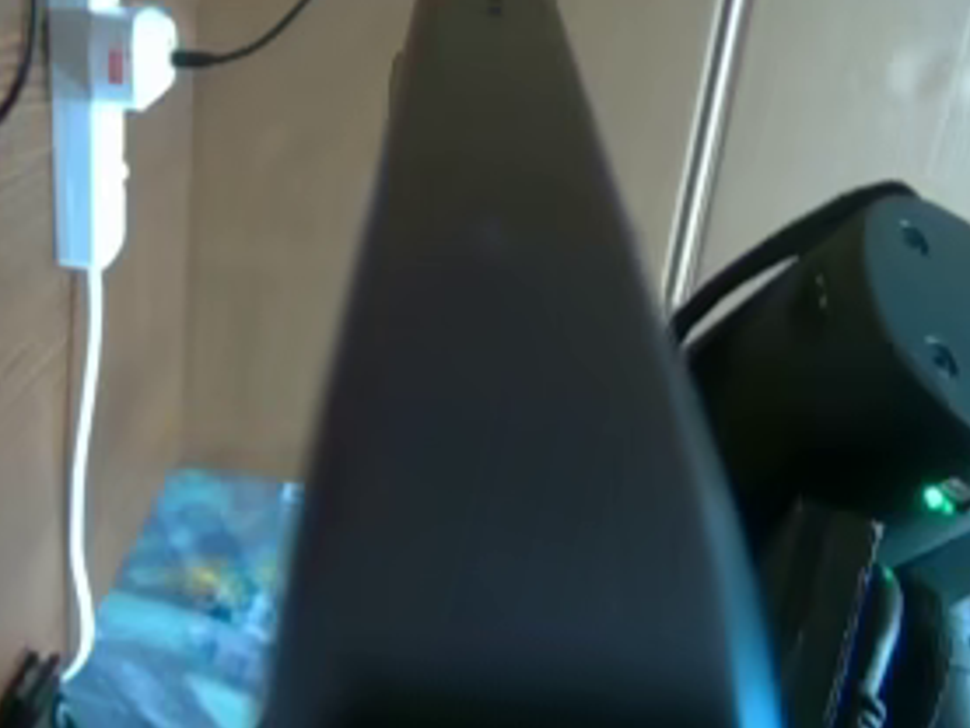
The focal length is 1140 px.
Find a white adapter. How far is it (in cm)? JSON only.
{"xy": [113, 40], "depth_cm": 58.7}
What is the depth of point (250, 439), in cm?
109.1
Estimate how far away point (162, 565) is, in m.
1.15
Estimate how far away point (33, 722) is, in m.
0.64
